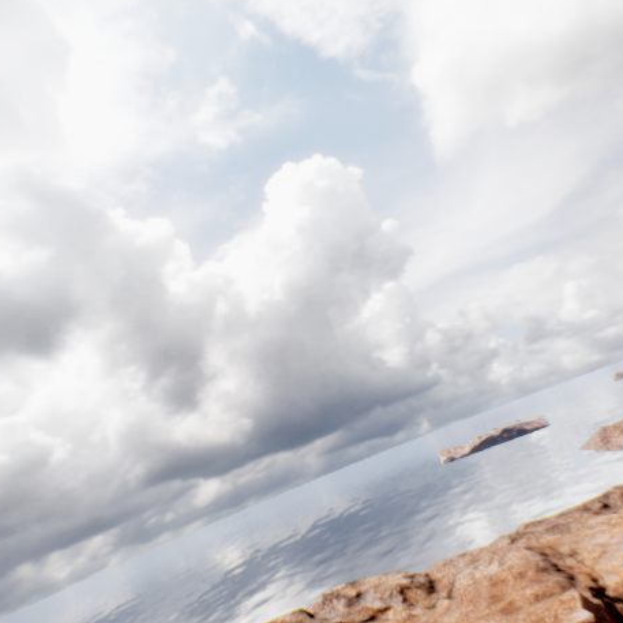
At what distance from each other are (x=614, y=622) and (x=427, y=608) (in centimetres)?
1530

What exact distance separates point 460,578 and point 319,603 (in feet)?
42.6

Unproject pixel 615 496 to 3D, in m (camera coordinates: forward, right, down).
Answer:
(55.21, 36.30, 22.18)

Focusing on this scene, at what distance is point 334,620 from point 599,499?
3996cm

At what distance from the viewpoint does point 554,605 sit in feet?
76.0

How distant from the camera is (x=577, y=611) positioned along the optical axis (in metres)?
21.3

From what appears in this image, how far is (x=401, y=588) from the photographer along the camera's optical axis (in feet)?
130

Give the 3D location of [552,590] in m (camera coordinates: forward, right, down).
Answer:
(28.75, 14.97, 17.44)

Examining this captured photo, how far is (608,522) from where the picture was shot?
43.8 m

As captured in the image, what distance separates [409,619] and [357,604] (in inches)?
202

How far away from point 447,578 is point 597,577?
1271 centimetres

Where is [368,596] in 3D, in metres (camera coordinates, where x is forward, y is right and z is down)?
(39.20, 4.79, 24.75)

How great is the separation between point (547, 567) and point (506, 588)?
13.8ft

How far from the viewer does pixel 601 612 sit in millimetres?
24001

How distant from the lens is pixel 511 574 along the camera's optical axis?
33809 mm

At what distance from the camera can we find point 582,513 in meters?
51.9

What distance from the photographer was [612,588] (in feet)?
104

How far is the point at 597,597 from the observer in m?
28.7
